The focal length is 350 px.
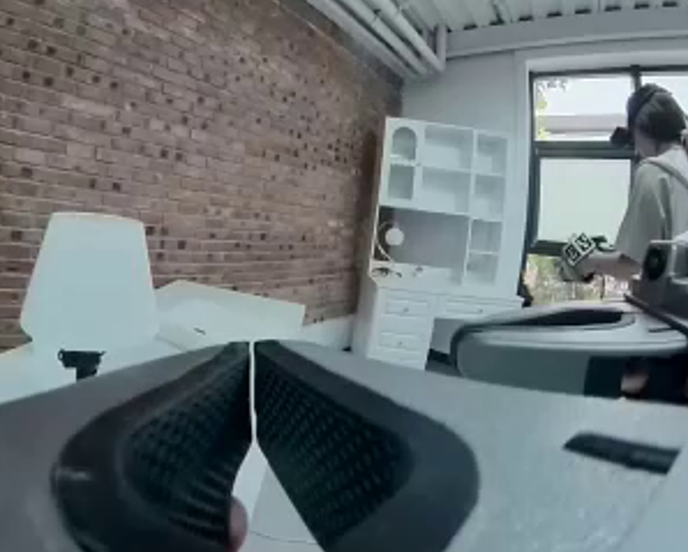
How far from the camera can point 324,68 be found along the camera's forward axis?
211.3 centimetres

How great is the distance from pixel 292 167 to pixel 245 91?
0.57 meters

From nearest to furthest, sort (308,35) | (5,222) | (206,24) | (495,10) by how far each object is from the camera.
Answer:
(5,222), (206,24), (308,35), (495,10)

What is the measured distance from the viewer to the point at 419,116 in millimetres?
3104

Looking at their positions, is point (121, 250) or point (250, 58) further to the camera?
point (250, 58)

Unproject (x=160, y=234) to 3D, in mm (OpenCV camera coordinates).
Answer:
(-805, -155, 1410)

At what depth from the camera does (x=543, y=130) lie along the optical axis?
2886 millimetres

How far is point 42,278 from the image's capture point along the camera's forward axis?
14.77 inches

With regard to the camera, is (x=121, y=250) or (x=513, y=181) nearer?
(x=121, y=250)

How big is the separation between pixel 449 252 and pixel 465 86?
150.0 centimetres

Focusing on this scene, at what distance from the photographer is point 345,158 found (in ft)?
8.28

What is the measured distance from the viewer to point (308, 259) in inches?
93.64

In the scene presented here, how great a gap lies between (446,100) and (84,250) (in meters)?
3.28

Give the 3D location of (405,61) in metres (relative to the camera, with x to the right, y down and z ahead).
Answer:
(0.625, -1.812, 2.728)

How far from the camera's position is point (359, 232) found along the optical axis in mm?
2888

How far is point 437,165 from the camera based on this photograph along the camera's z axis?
2.56 meters

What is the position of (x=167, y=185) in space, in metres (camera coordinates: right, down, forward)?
(-0.772, -0.375, 1.373)

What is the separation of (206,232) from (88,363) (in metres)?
1.25

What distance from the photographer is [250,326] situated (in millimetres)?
1059

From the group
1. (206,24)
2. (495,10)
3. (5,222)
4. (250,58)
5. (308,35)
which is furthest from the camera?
(495,10)

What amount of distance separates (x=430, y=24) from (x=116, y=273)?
335.2cm

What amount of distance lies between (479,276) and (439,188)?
735mm

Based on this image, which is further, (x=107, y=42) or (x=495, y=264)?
(x=495, y=264)
